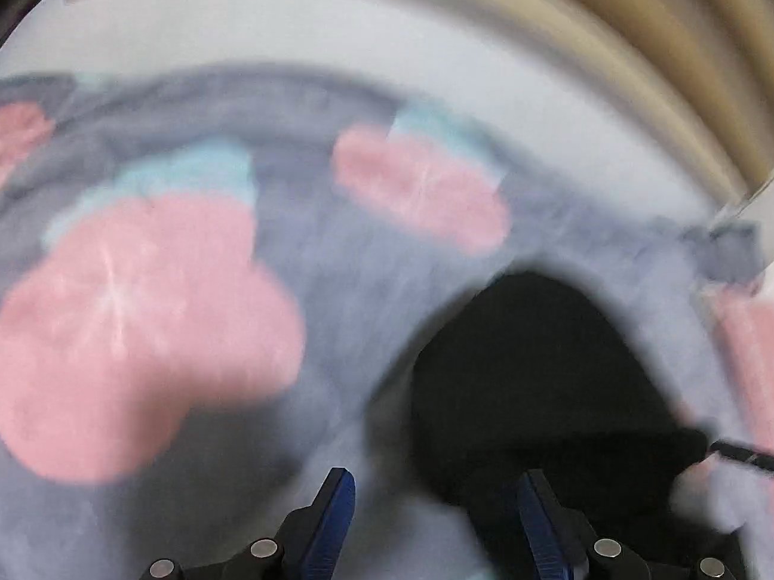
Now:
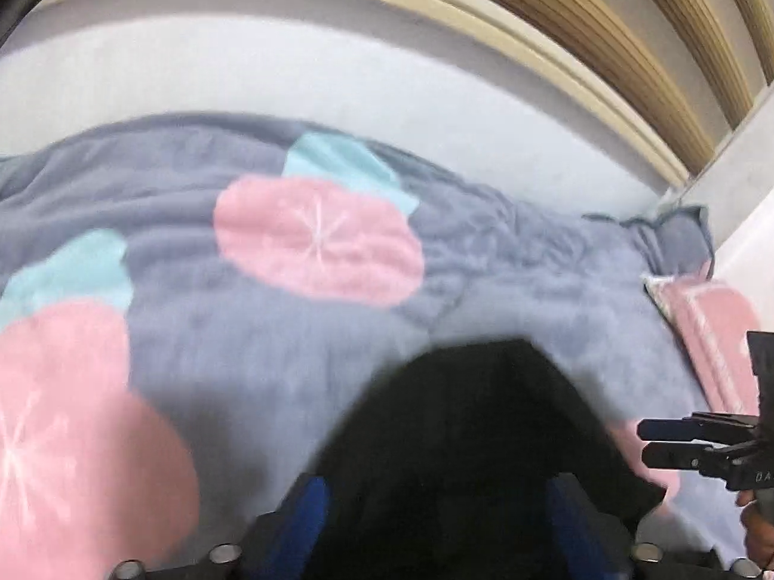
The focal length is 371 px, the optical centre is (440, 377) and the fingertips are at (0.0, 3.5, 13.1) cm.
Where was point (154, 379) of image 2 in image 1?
[275, 260]
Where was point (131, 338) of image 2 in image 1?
[255, 226]
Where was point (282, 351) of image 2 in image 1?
[394, 257]
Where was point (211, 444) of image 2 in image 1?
[323, 314]
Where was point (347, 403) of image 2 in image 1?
[444, 303]
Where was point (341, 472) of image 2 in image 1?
[422, 376]
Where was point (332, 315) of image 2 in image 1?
[434, 242]
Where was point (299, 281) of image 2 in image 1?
[406, 212]
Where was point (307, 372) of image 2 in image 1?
[414, 275]
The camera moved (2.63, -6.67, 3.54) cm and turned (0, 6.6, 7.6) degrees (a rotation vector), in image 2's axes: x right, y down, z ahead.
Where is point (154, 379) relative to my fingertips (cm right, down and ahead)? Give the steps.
In image 1: (275, 260)
Lens distortion: too large to triangulate
Depth by eye ~ 17.3 cm
Right of the camera ~ -17.1 cm
Down from the camera ~ 0.1 cm
Offset = (right, down, depth) - fingertips = (-17.1, 0.1, 17.3) - (0.0, 3.5, 13.1) = (-17.1, -3.4, 4.2) cm
Would the fingertips close on that exact spot? no
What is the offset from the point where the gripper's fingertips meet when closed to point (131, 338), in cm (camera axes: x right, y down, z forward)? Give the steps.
In image 1: (255, 226)
Lens distortion: too large to triangulate
Depth by eye ~ 17.3 cm
Right of the camera ~ -19.6 cm
Down from the camera ~ -2.5 cm
Offset = (right, down, depth) - fingertips = (-19.6, -2.5, 17.3) - (0.0, 3.5, 13.1) = (-19.6, -6.0, 4.2) cm
Would the fingertips close on that exact spot? no
